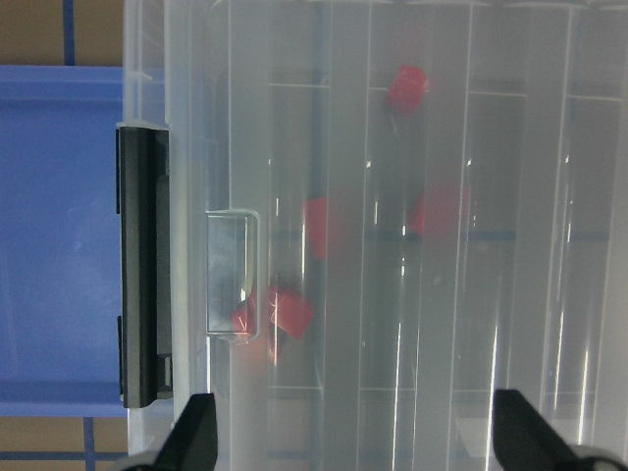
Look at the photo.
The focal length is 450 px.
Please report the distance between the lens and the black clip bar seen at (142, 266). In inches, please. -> Depth: 11.0 in.
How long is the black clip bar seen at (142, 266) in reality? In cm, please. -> Roughly 17.6 cm at its longest.
